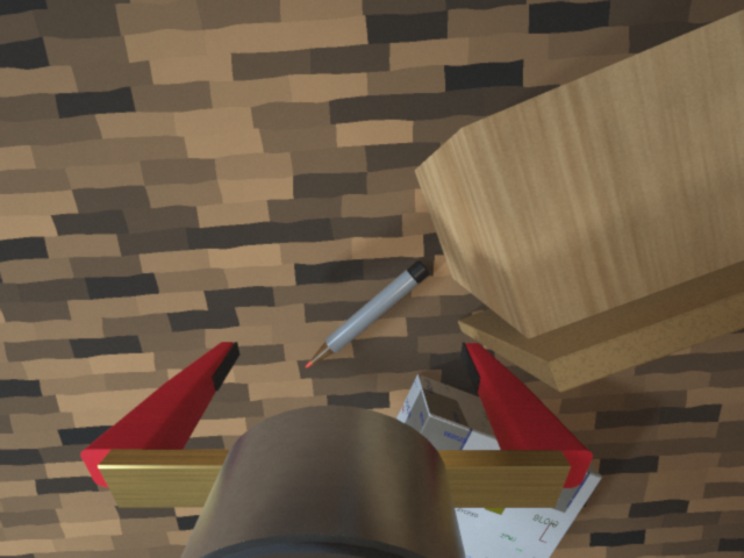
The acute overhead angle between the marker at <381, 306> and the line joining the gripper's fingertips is 42°.
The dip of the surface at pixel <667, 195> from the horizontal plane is 0°.
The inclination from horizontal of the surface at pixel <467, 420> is 90°.
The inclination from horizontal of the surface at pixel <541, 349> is 74°.
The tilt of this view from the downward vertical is 12°.
